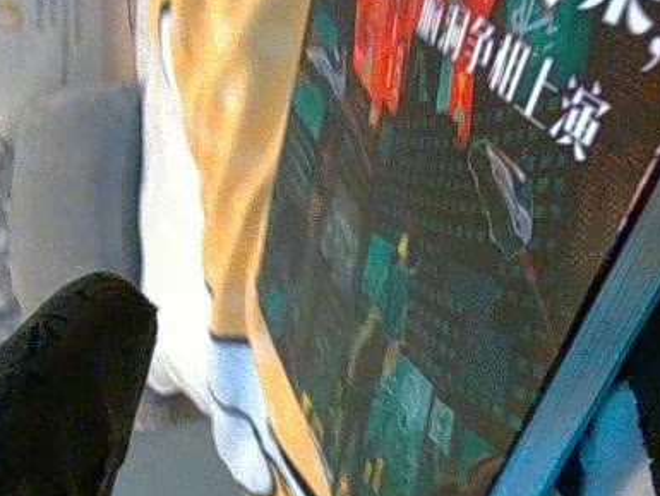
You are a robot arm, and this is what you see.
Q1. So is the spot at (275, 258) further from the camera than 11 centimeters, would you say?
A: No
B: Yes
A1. B

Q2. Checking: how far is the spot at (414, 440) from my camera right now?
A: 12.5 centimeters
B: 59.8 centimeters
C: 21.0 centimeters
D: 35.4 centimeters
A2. A

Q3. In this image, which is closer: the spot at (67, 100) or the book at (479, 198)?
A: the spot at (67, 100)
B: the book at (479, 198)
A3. B

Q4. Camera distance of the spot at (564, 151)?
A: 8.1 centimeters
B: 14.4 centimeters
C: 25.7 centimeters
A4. A

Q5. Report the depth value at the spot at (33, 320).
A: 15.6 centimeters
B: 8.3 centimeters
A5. B

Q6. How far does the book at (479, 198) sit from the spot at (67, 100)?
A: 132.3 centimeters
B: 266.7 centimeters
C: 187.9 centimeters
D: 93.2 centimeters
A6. D

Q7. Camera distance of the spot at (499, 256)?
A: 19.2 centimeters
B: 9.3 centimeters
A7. B

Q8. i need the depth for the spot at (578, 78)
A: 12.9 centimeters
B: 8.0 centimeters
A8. B

